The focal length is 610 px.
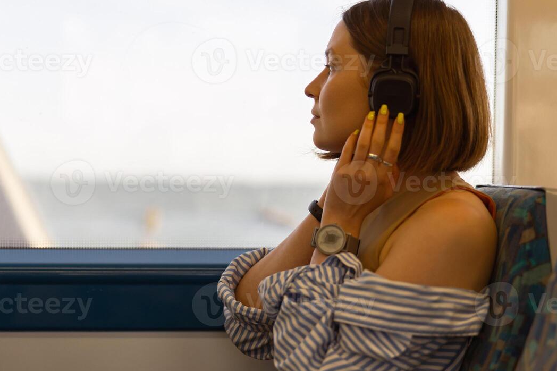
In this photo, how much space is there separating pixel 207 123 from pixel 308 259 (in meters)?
0.52

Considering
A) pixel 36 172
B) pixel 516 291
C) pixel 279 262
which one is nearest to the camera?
pixel 516 291

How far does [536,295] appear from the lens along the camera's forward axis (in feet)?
2.59

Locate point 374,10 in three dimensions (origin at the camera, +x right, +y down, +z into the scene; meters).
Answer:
(0.16, -0.29, 1.03)

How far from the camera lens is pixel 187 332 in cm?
136

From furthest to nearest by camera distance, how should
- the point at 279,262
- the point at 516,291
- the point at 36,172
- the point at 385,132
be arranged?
the point at 36,172, the point at 279,262, the point at 385,132, the point at 516,291

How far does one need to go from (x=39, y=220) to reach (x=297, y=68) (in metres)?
0.76

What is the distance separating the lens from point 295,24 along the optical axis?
5.14 feet

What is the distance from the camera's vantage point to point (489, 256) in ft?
2.89

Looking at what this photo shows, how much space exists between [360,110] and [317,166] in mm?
548

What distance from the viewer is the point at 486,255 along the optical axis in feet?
2.86

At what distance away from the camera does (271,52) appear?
61.4 inches

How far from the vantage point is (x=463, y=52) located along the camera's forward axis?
995 millimetres

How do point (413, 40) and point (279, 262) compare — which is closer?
point (413, 40)

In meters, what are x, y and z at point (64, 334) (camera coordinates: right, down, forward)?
(-0.48, 0.33, 1.33)

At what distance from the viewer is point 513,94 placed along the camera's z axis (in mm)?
1532

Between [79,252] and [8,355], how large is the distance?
29 centimetres

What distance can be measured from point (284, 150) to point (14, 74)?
70 cm

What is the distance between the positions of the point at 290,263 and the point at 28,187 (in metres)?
0.73

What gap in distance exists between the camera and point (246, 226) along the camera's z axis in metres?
1.56

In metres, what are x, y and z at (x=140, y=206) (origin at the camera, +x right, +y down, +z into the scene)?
(-0.35, 0.05, 1.52)

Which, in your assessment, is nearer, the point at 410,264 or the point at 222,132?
the point at 410,264
